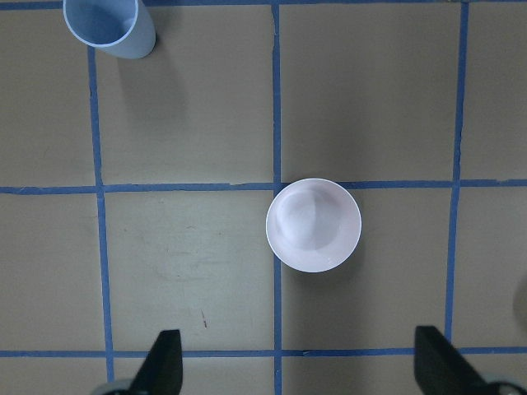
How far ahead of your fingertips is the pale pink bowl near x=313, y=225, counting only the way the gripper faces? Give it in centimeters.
approx. 35.7 cm
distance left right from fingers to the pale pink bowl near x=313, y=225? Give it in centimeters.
4.9 cm right
